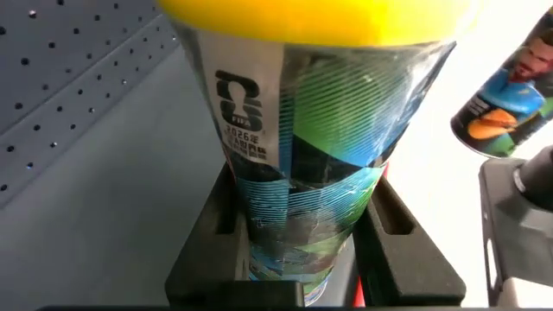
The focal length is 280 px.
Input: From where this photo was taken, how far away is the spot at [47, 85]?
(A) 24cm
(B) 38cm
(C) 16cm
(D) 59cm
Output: (A)
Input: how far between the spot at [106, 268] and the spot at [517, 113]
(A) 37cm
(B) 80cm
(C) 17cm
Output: (A)
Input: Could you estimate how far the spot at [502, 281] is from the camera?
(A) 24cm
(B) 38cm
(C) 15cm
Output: (B)
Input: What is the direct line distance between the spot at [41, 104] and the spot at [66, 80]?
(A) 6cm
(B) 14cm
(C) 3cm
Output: (C)
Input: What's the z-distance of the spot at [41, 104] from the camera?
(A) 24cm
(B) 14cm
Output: (A)
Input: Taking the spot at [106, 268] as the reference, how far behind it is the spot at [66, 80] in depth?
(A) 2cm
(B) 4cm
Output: (B)
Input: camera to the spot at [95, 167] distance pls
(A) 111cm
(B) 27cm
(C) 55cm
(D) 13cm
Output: (B)
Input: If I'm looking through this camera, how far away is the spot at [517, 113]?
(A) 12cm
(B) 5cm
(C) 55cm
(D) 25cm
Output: (D)
